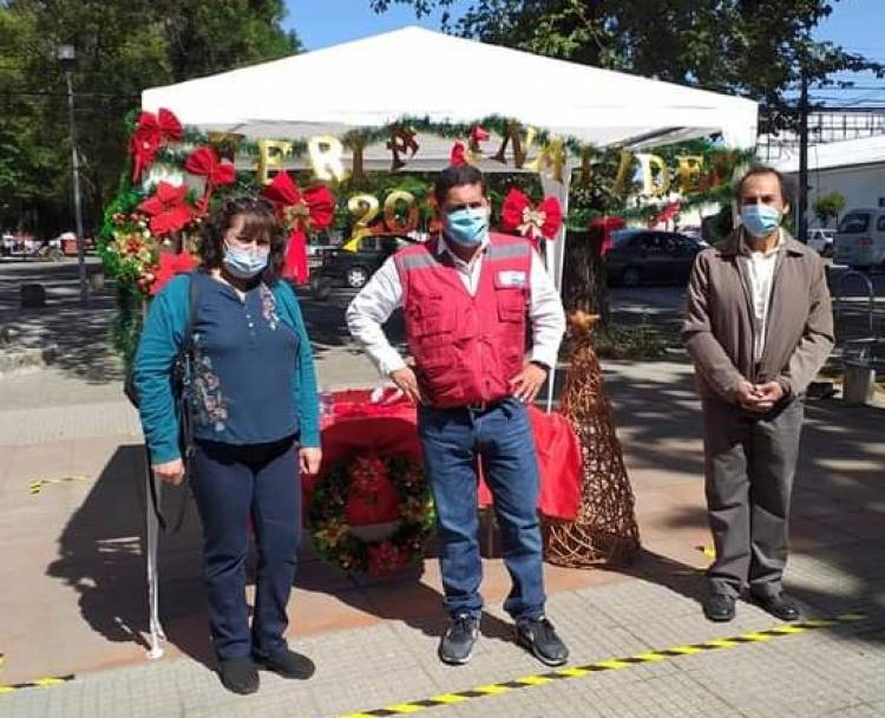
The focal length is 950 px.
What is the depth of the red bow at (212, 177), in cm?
414.8
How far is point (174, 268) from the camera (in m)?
4.070
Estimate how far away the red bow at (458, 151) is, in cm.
487.9
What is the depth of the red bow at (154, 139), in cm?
420.7
